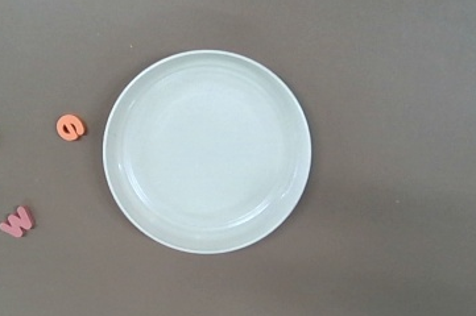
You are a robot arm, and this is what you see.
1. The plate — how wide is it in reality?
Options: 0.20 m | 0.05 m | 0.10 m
0.20 m
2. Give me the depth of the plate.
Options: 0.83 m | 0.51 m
0.51 m
